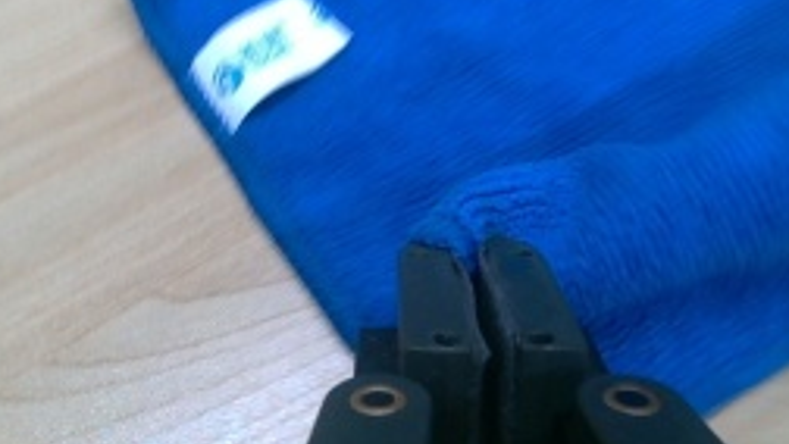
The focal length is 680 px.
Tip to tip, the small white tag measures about thirty-five millimetres.
